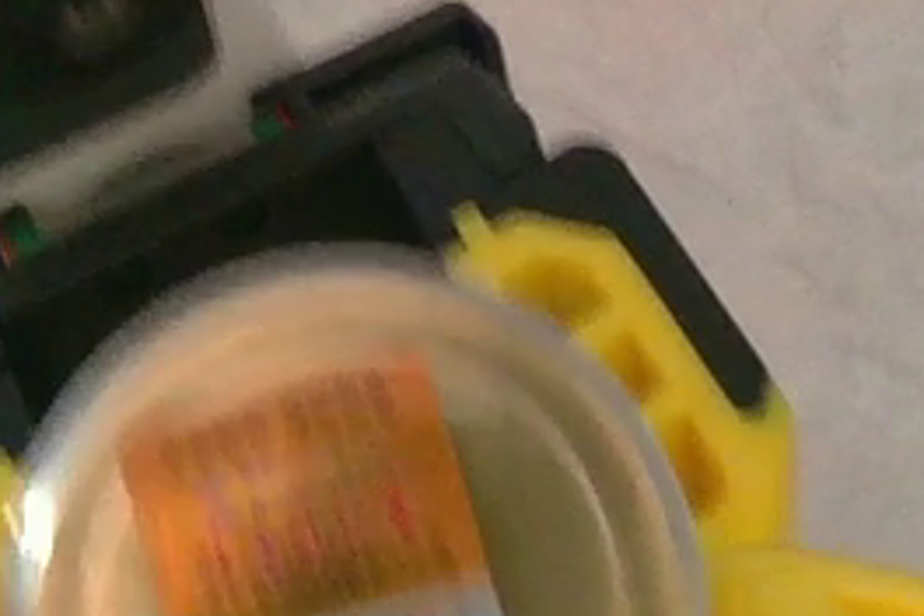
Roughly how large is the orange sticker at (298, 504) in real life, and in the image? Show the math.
Real size: about 1.9 cm
Edges: (145, 545), (457, 462)
Size in pixels = sqrt((457 - 145)^2 + (545 - 462)^2) = 323 px
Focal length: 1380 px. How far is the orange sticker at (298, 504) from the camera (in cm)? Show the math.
Depth = focal length * real size / size in pixels = 1380 * 1.9 / 323 = 8.1 cm
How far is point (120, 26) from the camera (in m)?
0.137
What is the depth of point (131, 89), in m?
0.147
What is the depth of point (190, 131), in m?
0.183
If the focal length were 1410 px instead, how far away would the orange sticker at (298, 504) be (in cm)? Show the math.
Depth = focal length * real size / size in pixels = 1410 * 1.9 / 323 = 8.3 cm
